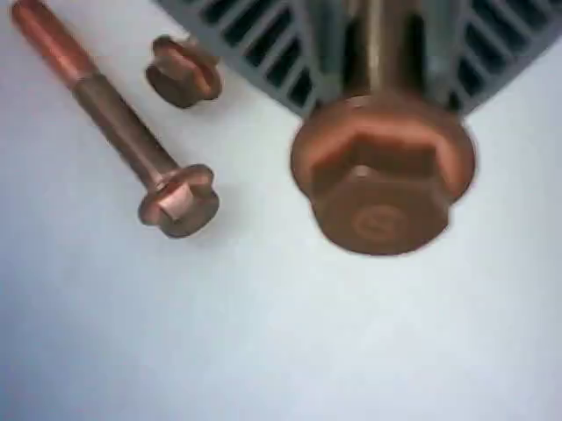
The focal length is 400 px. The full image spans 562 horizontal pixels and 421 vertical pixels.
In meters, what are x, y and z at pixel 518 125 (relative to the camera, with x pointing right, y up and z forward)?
(0.126, 0.045, 0.211)

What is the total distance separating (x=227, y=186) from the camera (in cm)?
24.0

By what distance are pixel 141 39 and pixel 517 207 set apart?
22.9 centimetres

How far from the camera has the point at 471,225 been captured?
0.751 ft

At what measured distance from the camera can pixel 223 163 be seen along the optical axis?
9.28 inches

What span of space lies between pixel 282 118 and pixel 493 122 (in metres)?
0.113

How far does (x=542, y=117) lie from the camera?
0.208 metres

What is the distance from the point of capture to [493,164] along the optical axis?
0.717ft

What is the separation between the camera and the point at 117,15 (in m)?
0.219

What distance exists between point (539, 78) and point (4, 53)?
0.293 metres

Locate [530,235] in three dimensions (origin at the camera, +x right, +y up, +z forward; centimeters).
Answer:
(14.2, -1.4, 22.5)

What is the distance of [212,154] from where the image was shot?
23.5 centimetres

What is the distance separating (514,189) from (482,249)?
3.8 cm

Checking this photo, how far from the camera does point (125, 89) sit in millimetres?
229
